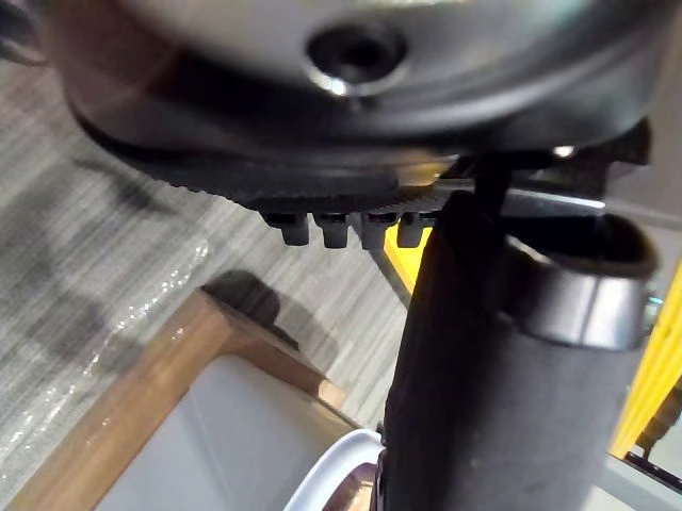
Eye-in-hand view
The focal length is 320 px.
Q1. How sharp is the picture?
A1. Rather soft and slightly blurry.

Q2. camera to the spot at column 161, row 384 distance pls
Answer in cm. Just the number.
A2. 61.4

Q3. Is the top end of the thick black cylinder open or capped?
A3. The top end of the black cylinder is open.

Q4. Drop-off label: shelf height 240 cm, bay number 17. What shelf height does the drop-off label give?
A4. The label gives a shelf height of 240 cm.

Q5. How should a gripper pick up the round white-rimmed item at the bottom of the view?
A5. Grip it gently by the rim and keep it level.

